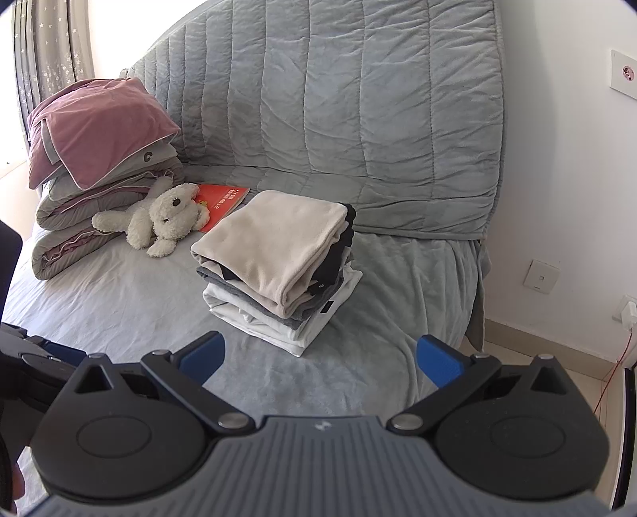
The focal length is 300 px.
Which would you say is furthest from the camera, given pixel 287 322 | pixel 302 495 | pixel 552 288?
pixel 552 288

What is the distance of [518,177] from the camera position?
529 mm

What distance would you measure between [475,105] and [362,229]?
0.312 m

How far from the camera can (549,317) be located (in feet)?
2.137

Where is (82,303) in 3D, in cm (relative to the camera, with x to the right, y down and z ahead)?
(-54.1, 8.7, 50.8)

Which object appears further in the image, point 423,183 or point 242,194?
point 242,194

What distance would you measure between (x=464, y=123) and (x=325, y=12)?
38.7cm

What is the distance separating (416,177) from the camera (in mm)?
508

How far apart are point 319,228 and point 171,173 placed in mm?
745

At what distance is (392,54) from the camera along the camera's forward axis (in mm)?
430

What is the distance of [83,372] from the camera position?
0.065 metres

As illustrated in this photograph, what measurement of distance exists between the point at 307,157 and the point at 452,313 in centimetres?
44.1

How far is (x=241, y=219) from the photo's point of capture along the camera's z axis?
0.406 meters

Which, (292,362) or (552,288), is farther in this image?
(552,288)

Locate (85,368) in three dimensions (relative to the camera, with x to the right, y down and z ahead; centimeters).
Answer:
(-7.3, 3.2, 6.7)

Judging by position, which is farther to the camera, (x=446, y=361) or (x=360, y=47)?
(x=360, y=47)

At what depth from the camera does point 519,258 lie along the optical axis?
2.059ft

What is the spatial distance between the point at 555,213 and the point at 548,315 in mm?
313

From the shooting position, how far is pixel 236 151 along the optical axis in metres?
0.765

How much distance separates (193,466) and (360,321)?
1.230 feet

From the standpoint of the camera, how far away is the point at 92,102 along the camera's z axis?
1.625 ft

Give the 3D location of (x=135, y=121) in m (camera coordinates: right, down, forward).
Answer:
(-0.473, -0.367, 0.580)

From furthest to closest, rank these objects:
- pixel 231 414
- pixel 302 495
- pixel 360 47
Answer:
pixel 360 47 > pixel 231 414 > pixel 302 495
